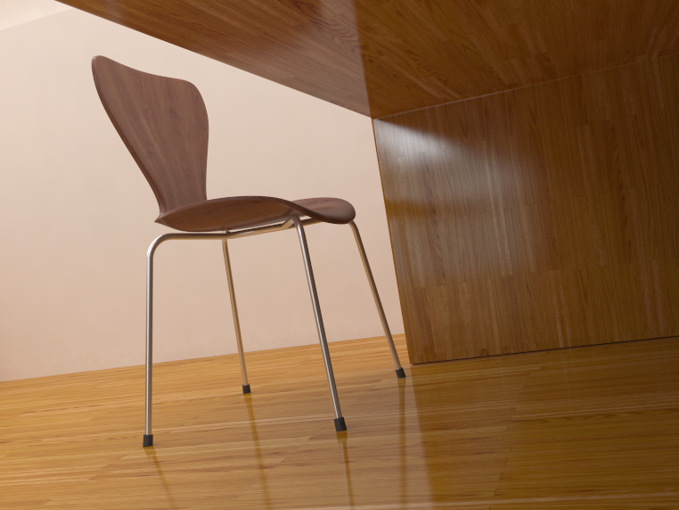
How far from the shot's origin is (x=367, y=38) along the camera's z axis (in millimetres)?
1071

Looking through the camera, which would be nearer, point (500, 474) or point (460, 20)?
point (500, 474)

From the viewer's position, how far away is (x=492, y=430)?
3.64 feet

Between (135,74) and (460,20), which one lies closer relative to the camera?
(460,20)

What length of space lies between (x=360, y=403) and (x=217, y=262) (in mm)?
1217

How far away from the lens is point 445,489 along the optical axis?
88cm

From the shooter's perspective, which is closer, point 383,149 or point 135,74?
point 135,74

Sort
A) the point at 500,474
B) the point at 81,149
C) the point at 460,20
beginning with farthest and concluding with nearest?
the point at 81,149 > the point at 460,20 > the point at 500,474

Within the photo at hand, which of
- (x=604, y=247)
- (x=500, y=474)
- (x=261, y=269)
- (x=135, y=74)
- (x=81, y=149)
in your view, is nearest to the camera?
(x=500, y=474)

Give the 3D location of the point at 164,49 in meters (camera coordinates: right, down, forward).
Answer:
(-0.56, -0.66, 2.56)

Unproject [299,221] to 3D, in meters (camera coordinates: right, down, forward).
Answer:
(-0.07, -0.06, 1.32)

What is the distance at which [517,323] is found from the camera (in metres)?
1.69

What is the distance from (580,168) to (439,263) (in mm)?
354

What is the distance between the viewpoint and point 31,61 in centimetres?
272

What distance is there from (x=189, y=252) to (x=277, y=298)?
0.34 m

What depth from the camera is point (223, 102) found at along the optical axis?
8.24 ft

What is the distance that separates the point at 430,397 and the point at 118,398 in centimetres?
94

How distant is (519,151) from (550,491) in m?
0.98

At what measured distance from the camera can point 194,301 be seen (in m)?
2.59

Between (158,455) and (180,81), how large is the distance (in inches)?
31.2

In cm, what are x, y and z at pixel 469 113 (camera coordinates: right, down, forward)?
(28, -30, 170)

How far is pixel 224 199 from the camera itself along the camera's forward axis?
1.31 m

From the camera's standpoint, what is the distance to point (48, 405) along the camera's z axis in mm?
2060
